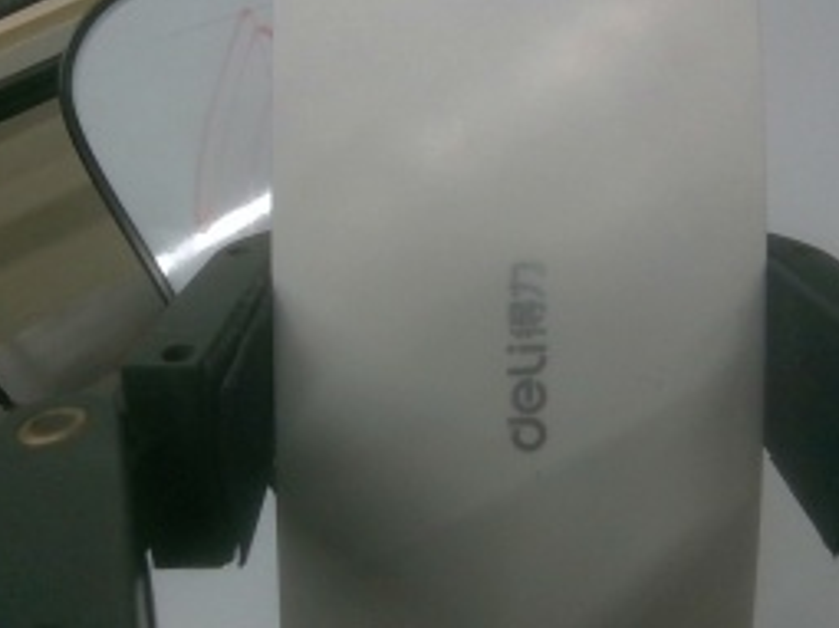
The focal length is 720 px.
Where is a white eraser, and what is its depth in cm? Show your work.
Location: (518, 110)
Edge pixels: (274, 233), (764, 233)
Size in pixels = 764 - 274 = 490 px
Physical size ≈ 6.0 cm
Distance = focal length * physical size / size in pixels = 720 * 6.0 / 490 = 8.8 cm
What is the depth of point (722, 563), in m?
0.09
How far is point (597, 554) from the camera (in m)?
0.09
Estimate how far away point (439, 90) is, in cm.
8.7
